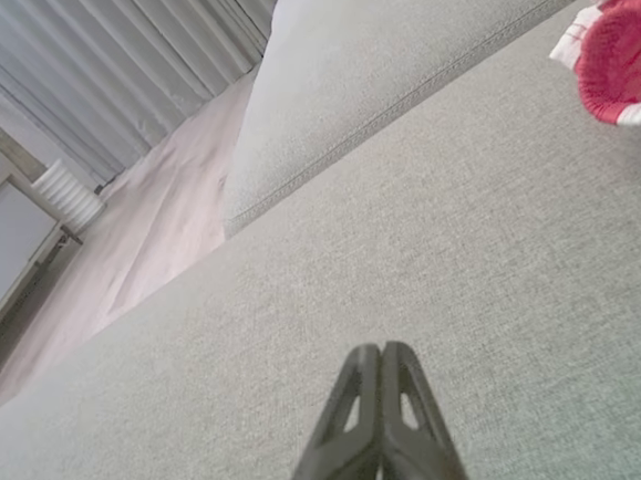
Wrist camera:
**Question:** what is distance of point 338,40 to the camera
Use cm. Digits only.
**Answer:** 76.5

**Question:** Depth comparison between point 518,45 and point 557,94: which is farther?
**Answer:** point 518,45

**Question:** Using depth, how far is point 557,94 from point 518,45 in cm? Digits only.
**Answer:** 12.6

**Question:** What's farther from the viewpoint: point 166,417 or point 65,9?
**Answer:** point 65,9

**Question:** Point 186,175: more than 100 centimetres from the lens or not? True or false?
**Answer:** true

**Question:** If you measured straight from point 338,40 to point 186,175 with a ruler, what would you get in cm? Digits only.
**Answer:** 207.0

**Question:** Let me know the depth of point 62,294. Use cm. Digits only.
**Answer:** 261.4

